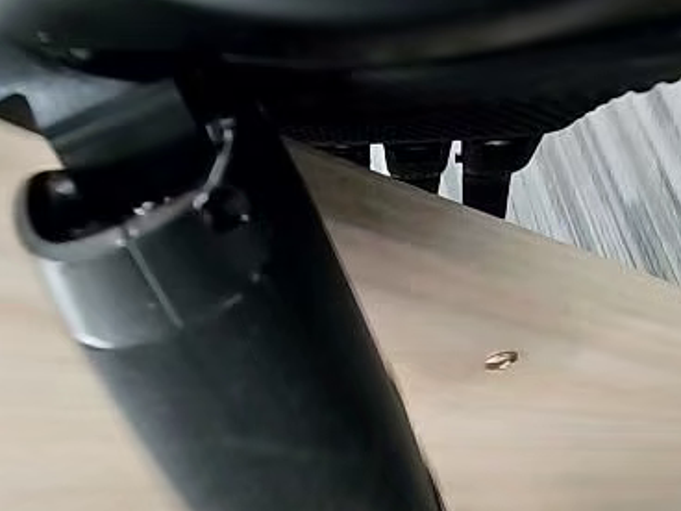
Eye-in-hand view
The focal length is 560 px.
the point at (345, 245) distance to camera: 102 millimetres.
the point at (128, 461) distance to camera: 164 millimetres.
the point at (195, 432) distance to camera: 58 millimetres.
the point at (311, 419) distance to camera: 61 millimetres.
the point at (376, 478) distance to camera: 67 millimetres.
